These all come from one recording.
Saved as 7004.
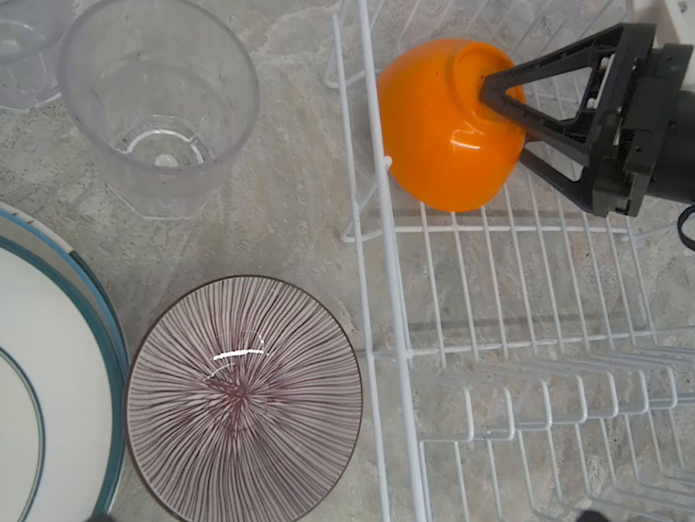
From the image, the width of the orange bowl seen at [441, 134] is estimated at 2.9 inches.
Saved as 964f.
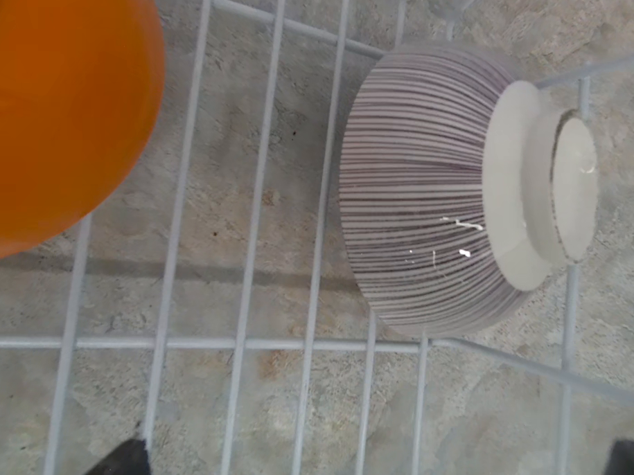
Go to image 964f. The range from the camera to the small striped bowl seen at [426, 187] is 5.6 inches.
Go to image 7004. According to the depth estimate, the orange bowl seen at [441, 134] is 11.2 inches from the camera.
